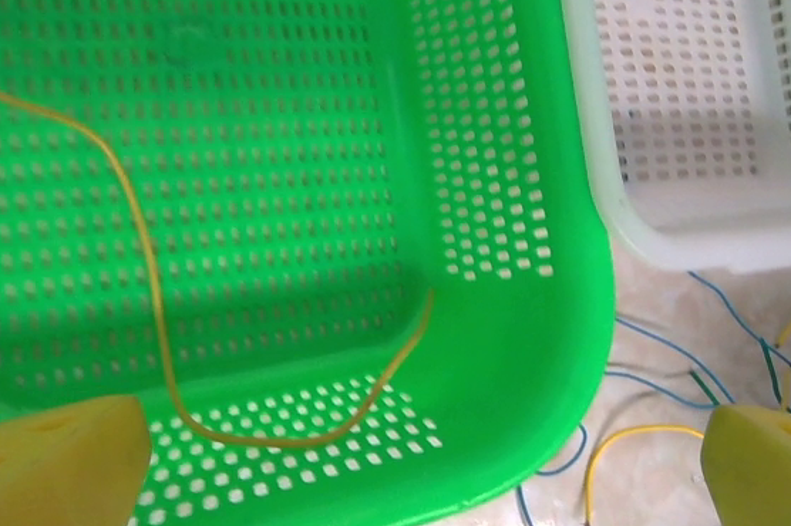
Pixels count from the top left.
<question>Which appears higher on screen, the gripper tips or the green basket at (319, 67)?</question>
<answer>In the shot, the green basket at (319, 67) appears higher than the gripper tips.</answer>
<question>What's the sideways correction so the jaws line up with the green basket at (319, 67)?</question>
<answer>Close to 5.1 cm left.</answer>
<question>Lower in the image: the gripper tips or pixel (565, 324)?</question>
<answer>In the image, the gripper tips appear lower than pixel (565, 324).</answer>
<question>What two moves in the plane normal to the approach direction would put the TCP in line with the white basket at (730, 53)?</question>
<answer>20.1 cm right and 1.3 cm up, then it's aligned.</answer>
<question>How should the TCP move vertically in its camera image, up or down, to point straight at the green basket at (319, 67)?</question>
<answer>Up.</answer>
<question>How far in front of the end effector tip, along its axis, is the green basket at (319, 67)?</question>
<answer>The green basket at (319, 67) is 20.3 cm ahead.</answer>
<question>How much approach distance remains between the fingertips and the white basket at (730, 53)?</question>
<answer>The white basket at (730, 53) is 31.1 cm ahead.</answer>
